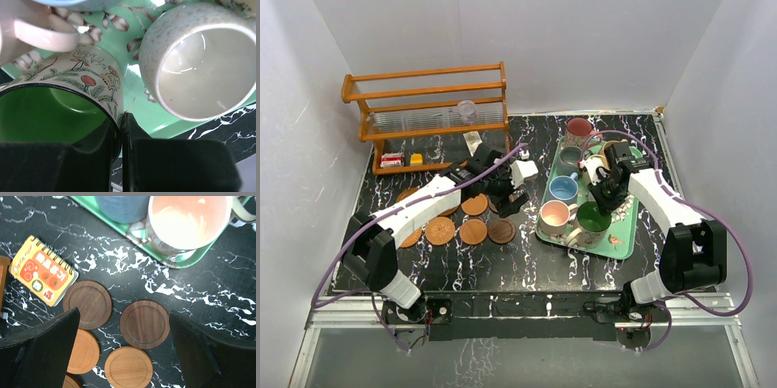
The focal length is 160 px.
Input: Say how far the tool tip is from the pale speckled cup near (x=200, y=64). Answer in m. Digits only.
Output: 0.116
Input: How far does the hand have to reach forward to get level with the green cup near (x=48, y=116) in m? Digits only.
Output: 0.015
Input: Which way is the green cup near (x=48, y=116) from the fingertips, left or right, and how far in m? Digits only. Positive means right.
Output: -0.082
